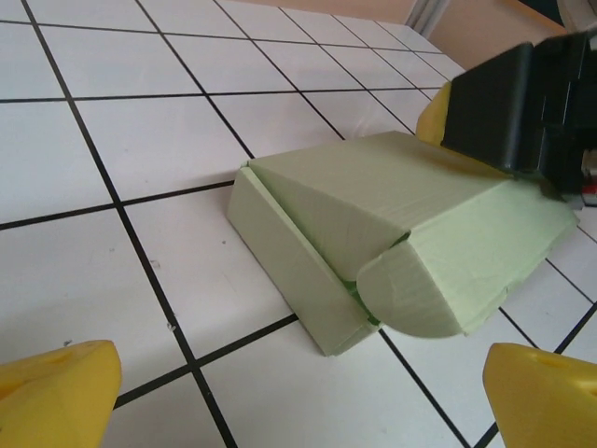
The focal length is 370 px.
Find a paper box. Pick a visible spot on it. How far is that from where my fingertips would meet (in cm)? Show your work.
Where the fingertips would meet: pixel (302, 360), depth ≈ 9.4 cm
Paper box: pixel (388, 229), depth ≈ 14.1 cm
Ahead = object depth - fingertip depth = 14.1 - 9.4 = 4.7 cm
Right of the fingertips ≈ 3.4 cm
Down from the fingertips ≈ -3.3 cm
Total distance = sqrt(ahead^2 + right^2 + down^2) = sqrt(4.7^2 + 3.4^2 + (-3.3)^2) = 6.7 cm
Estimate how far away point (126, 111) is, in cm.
25.7
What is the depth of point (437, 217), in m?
0.14
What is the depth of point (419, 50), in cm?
59.7
